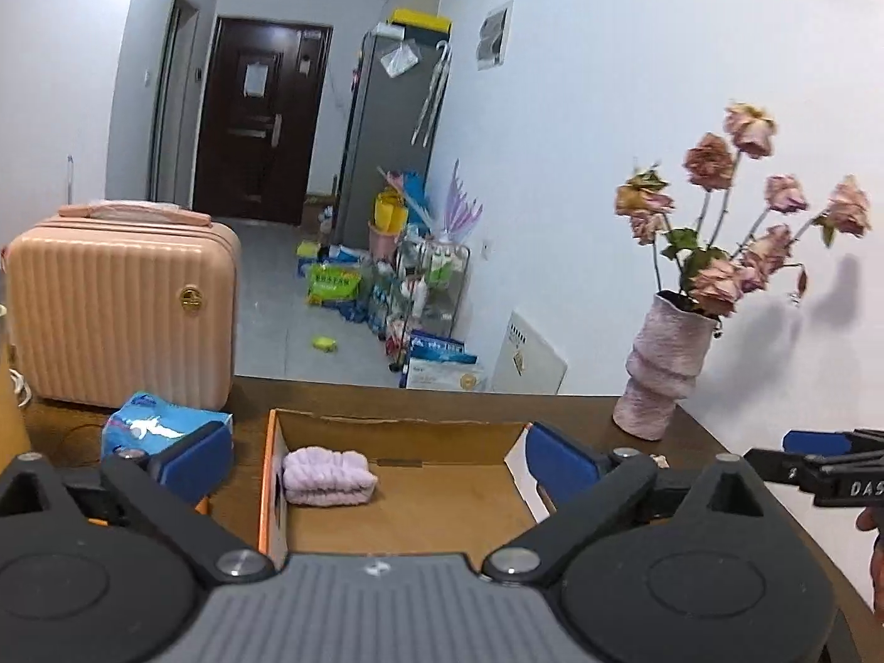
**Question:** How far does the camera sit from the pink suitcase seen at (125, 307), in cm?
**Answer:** About 48.9 centimetres.

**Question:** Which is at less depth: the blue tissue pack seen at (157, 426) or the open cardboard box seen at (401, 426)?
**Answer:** Looks like the blue tissue pack.

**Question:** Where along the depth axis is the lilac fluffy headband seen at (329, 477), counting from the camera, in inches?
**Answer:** Its depth is about 18.8 inches.

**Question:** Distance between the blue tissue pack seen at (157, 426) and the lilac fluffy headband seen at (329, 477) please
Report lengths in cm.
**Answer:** Just about 19.7 centimetres.

